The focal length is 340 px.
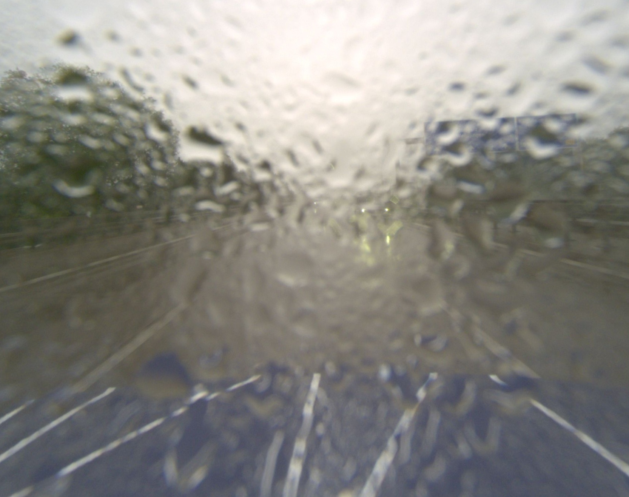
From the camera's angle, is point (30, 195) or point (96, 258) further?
point (30, 195)

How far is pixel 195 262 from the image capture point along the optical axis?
968 centimetres

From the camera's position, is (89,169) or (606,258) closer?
(606,258)

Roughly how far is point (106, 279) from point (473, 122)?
38.3 metres

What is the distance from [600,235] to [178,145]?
149 ft

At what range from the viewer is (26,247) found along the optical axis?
12.9 metres

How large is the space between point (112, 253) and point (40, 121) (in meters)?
29.0

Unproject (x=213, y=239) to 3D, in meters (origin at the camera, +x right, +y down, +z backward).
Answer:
(-4.41, -0.45, -15.21)

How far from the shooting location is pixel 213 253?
36.6 ft

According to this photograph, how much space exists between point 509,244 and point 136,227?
17.3 meters

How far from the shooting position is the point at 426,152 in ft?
119

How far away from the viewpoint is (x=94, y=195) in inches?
1279

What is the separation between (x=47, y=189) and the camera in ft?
114

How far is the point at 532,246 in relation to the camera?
10.1 metres

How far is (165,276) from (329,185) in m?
5.65

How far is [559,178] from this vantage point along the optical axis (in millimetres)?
56330

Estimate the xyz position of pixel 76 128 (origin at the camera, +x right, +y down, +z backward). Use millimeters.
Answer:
(-20334, -10316, -28435)

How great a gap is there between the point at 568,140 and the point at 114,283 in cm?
4427

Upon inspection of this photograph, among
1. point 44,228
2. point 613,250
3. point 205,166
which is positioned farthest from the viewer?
point 205,166

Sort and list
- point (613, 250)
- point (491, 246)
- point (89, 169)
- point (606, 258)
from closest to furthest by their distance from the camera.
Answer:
point (606, 258), point (613, 250), point (491, 246), point (89, 169)

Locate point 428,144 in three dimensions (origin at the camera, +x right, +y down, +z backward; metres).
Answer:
(12.56, -11.51, -36.31)

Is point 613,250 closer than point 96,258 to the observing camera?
Yes

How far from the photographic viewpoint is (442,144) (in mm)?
36246
